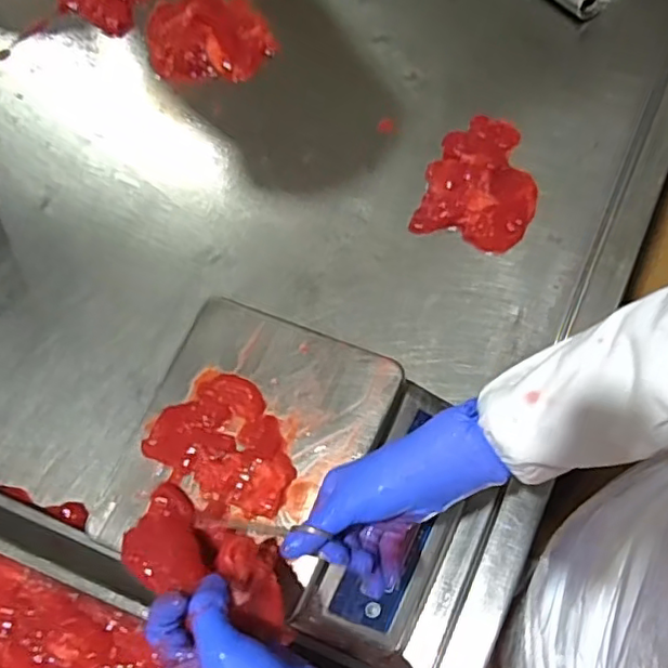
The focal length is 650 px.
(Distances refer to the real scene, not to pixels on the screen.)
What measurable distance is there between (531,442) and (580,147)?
17.98 inches

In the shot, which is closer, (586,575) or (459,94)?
(586,575)

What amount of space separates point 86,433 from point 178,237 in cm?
23.4

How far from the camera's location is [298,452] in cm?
51.4

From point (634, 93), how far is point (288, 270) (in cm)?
42.9

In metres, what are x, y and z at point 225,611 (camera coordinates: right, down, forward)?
(-0.063, 0.166, 0.377)

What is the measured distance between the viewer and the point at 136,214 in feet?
2.65

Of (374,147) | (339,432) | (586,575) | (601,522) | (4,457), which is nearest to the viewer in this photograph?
(586,575)

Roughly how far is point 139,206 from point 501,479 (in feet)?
1.83

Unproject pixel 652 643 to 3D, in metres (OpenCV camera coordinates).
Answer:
(0.123, 0.120, 0.221)

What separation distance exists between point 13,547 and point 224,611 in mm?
304

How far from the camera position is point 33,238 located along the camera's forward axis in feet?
2.69

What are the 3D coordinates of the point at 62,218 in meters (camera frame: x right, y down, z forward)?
(-0.292, -0.115, 0.821)

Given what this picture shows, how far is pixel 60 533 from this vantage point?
639 mm

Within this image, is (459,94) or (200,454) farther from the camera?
(459,94)

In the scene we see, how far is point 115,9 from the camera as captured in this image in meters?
0.91

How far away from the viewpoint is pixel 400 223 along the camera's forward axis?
2.390ft

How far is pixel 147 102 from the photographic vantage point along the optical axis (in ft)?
2.87

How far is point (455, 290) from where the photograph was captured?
68.5cm

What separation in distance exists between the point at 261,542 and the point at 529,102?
1.863 feet

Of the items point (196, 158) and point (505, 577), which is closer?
point (505, 577)

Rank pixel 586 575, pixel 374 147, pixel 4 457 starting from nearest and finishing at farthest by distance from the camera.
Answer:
pixel 586 575
pixel 4 457
pixel 374 147

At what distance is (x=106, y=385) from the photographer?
725 mm
